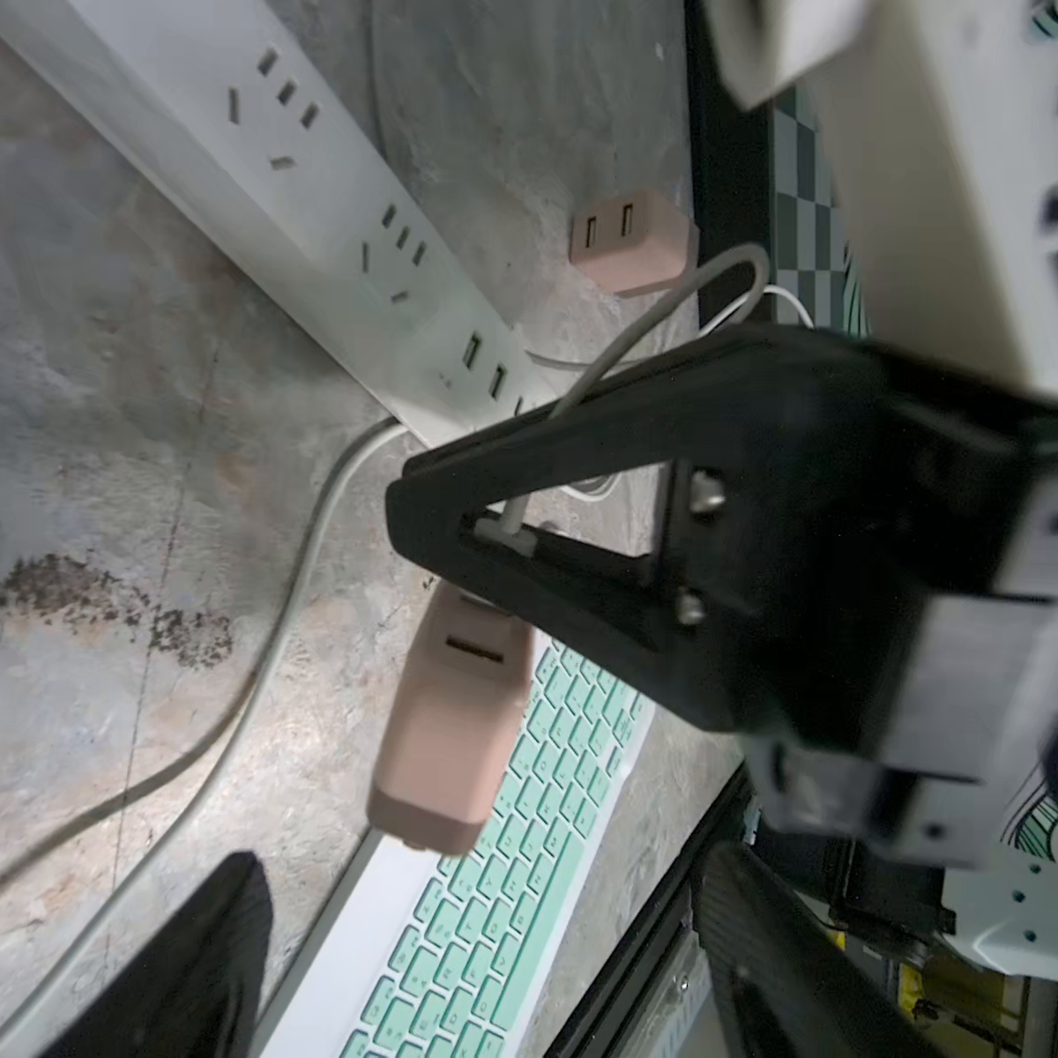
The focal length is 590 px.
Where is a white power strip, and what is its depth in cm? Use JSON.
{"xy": [192, 78], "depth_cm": 12.4}
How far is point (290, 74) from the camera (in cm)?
14.0
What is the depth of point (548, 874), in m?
0.282
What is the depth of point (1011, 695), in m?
0.086
